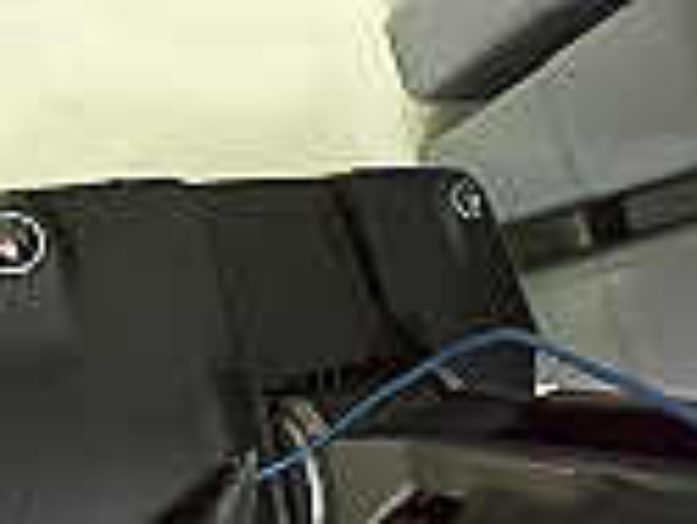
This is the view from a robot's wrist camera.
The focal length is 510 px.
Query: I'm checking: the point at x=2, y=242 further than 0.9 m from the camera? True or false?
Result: false
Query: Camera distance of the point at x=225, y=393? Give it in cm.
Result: Around 45.6 cm.
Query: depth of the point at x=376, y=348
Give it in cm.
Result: 58.3 cm.
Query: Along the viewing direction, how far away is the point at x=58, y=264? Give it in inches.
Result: It's roughly 17.0 in from the lens.
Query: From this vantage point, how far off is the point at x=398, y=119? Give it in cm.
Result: About 107.1 cm from the camera.
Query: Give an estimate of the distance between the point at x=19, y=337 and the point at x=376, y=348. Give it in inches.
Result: Roughly 13.9 in in a straight line.
